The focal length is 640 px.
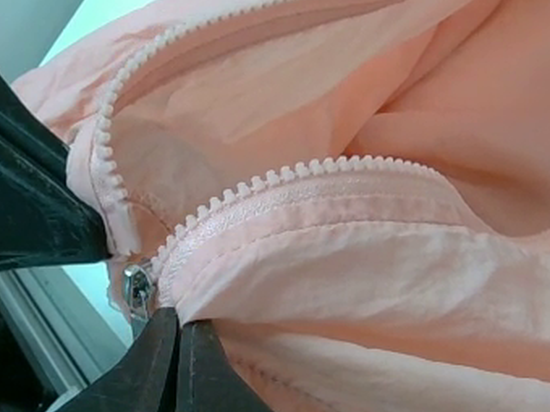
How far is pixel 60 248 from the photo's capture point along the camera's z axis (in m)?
0.17

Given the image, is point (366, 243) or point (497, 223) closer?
point (366, 243)

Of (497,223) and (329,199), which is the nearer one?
(329,199)

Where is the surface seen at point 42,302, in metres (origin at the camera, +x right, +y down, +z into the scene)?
(-0.169, 0.071, 0.445)

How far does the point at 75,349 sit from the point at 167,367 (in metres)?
0.33

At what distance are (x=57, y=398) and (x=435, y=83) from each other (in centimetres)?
28.7

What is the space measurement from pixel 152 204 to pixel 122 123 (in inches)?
0.86

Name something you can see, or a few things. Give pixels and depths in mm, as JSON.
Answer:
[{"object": "small metal slider", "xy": [139, 291], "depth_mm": 150}]

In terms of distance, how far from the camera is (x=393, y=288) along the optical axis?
147 mm

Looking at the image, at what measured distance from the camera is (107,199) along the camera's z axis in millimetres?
156

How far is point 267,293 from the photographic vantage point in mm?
136

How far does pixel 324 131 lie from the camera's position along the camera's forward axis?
0.725ft

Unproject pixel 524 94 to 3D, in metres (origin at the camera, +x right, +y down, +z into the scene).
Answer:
(0.102, -0.045, 0.275)

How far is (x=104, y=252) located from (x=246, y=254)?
1.92 inches

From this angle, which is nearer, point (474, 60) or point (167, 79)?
point (167, 79)

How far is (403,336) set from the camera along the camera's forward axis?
0.493ft

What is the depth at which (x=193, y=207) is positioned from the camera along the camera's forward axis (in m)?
0.17

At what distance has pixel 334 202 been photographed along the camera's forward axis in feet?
0.47
